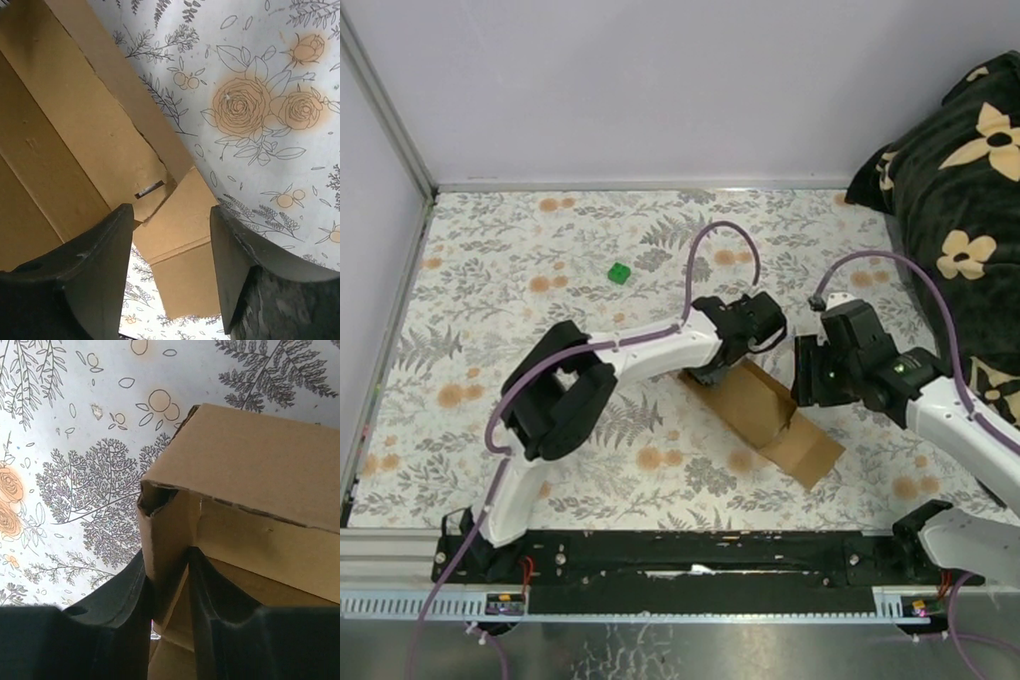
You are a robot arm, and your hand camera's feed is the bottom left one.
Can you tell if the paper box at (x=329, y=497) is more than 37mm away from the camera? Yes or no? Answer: yes
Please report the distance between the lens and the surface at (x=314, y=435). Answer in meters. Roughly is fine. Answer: 0.09m or so.
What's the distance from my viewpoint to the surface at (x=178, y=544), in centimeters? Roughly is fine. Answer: The camera is 11cm from the surface at (x=178, y=544).
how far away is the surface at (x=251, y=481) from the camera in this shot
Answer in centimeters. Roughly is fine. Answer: Its depth is about 8cm.
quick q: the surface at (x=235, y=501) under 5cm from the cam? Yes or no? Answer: no
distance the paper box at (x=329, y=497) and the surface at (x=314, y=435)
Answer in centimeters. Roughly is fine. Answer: That's roughly 3cm.
